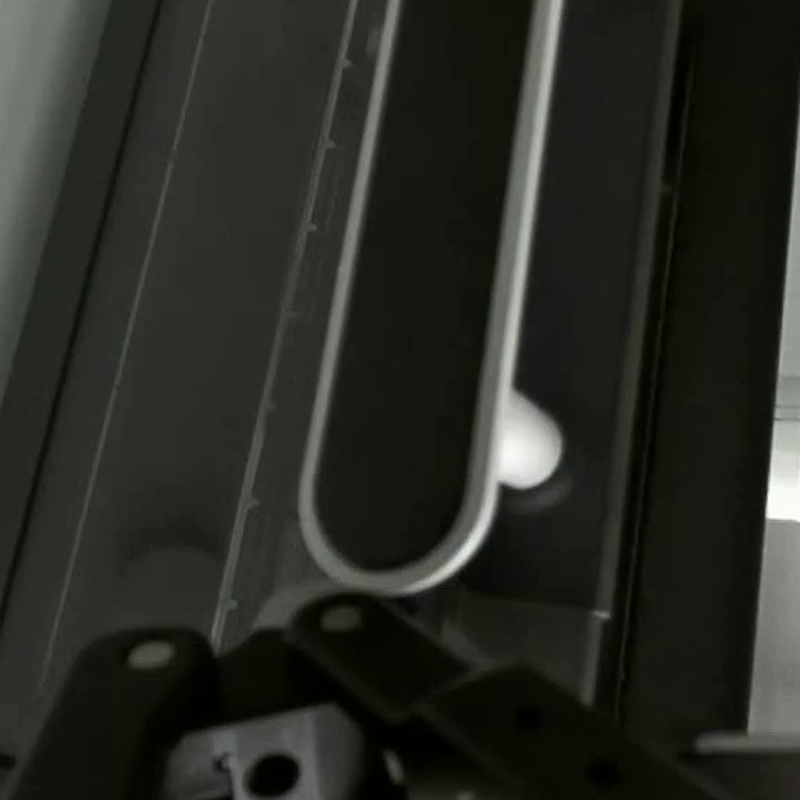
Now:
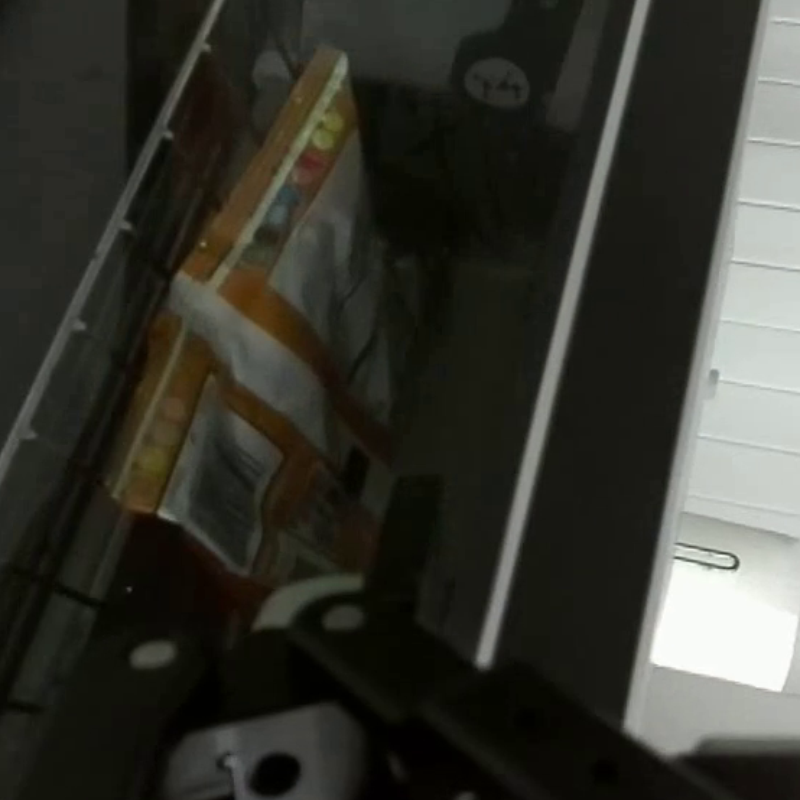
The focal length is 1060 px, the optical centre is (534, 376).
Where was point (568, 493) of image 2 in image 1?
[704, 406]
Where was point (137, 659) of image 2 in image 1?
on the gripper
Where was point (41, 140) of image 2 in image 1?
[230, 169]
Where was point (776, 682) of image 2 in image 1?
out of view
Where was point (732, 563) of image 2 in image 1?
out of view
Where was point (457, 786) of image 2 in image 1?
on the gripper
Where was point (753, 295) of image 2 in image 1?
out of view
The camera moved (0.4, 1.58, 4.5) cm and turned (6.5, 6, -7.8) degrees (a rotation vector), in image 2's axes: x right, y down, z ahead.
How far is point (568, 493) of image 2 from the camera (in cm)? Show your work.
In image 1: (704, 406)
Lens distortion: small
Corrected for the turn = (704, 406) rotated by (-6.5, -6, 7.8) degrees = (579, 541)
Parallax in y = 541 - 493 = 48 px
Pixels from centre = 541 - 376 = 165 px
Depth = (focal length * move down - pixels from centre * move ahead) / parallax = (1060 * 1.58 - 165 * 4.5) / 48 = (1674.8 - 742.5) / 48 = 932.3 / 48 = 19.4 cm
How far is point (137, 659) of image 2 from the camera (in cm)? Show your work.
In image 1: it moves with the camera, so can't triangulate
Estimated depth ≈ 10.4 cm
